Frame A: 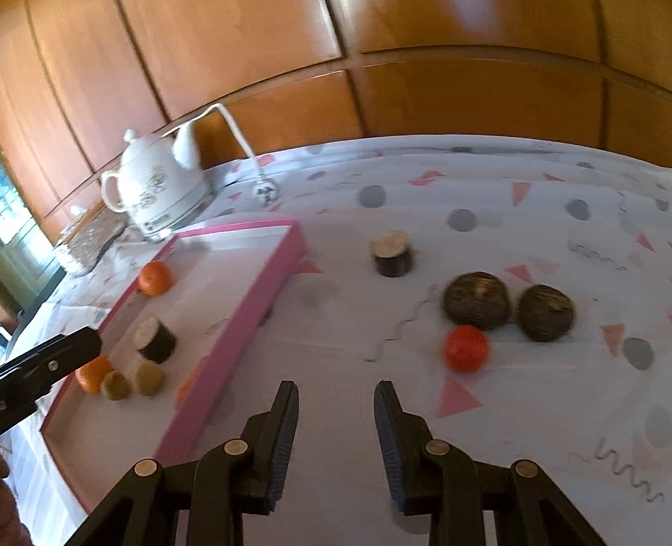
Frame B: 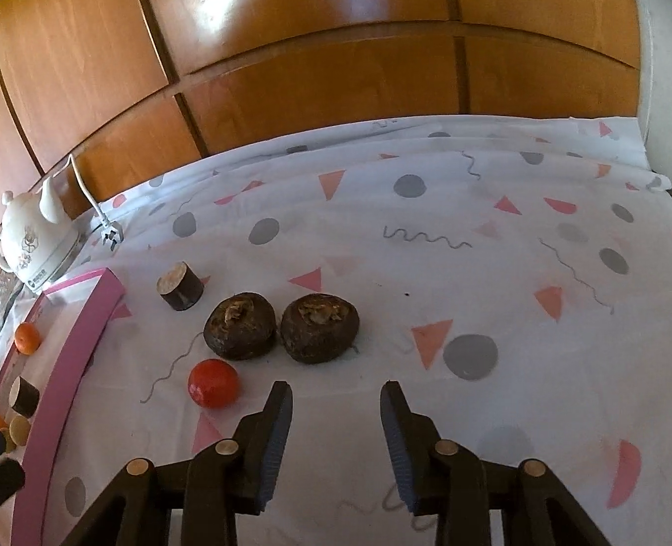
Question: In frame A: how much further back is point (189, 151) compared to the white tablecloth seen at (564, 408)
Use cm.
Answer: Roughly 29.2 cm

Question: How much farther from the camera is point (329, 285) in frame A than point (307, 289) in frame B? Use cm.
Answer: 4.3 cm

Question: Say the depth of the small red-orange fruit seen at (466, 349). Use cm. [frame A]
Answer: Roughly 15.6 cm

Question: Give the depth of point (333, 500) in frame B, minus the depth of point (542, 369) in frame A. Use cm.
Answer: -4.4 cm

